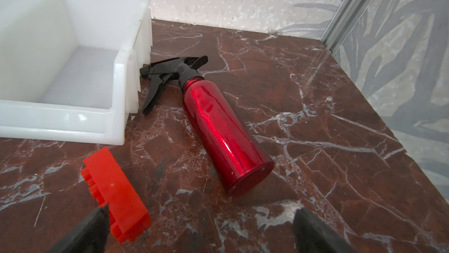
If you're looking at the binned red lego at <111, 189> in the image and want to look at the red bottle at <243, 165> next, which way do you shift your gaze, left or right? Right
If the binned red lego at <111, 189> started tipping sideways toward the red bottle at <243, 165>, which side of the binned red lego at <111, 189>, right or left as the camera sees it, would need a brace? Right
